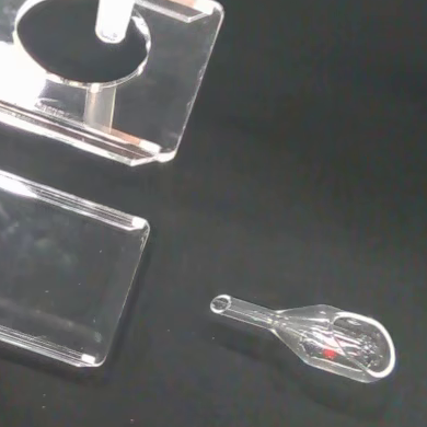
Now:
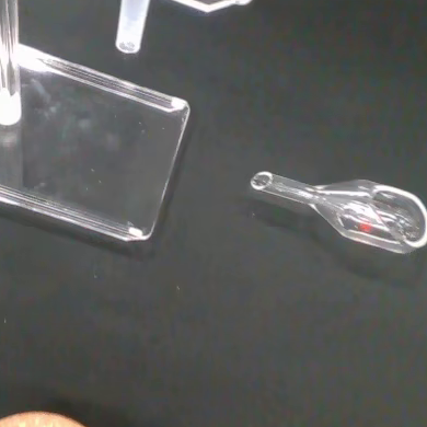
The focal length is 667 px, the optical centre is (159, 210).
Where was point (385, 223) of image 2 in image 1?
[349, 350]
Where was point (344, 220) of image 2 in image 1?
[306, 346]
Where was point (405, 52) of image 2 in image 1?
[369, 171]
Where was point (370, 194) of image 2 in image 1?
[332, 321]
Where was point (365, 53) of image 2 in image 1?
[329, 172]
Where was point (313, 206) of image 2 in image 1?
[274, 331]
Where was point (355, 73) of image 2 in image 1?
[319, 192]
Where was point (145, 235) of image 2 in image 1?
[97, 362]
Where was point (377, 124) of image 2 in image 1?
[341, 244]
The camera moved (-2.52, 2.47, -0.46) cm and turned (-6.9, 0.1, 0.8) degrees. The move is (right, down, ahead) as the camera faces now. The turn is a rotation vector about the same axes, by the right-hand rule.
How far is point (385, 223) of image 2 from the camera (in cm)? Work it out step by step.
Match in image 1: (349, 350)
Lens distortion: small
With the camera's turn undone = (349, 350) rotated by (6.9, -0.1, -0.8) degrees = (346, 265)
Parallax in y = 265 - 223 = 42 px
Pixels from centre = 265 - 210 = 55 px
Depth = (focal length * move down - pixels from centre * move ahead) / parallax = (667 * 2.47 - 55 * (-0.46)) / 42 = (1647.49 - (-25.3)) / 42 = 1672.79 / 42 = 39.8 cm
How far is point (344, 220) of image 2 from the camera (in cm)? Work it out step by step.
Match in image 1: (306, 346)
Lens distortion: small
With the camera's turn undone = (306, 346) rotated by (6.9, -0.1, -0.8) degrees = (304, 262)
Parallax in y = 262 - 220 = 42 px
Pixels from centre = 262 - 210 = 52 px
Depth = (focal length * move down - pixels from centre * move ahead) / parallax = (667 * 2.47 - 52 * (-0.46)) / 42 = (1647.49 - (-23.92)) / 42 = 1671.41 / 42 = 39.8 cm
